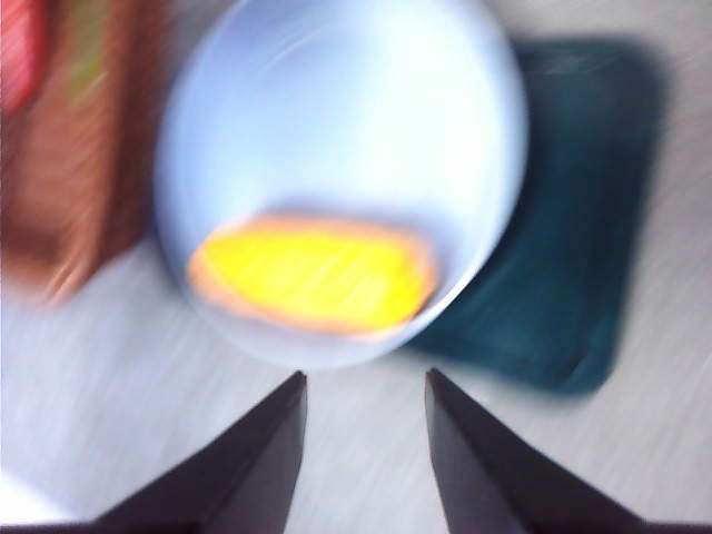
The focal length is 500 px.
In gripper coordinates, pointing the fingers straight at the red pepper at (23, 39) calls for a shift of 24.6 centimeters left and 9.4 centimeters up.
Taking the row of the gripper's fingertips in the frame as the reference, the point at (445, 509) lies below it.
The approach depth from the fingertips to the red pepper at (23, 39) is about 29.1 centimeters.
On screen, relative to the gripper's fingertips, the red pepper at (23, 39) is higher.
